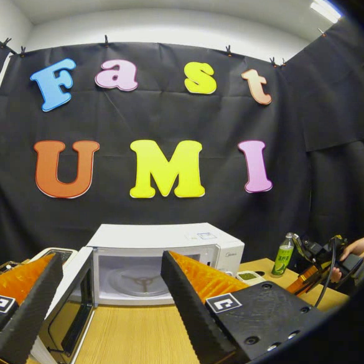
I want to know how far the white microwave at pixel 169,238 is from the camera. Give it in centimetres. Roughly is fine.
53 centimetres
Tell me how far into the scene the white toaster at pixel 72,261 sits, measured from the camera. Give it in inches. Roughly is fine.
13 inches
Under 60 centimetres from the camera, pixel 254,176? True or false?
False
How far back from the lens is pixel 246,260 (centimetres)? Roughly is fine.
94 centimetres
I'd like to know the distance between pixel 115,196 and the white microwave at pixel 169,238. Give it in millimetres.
403 millimetres
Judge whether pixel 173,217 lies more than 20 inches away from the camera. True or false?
True
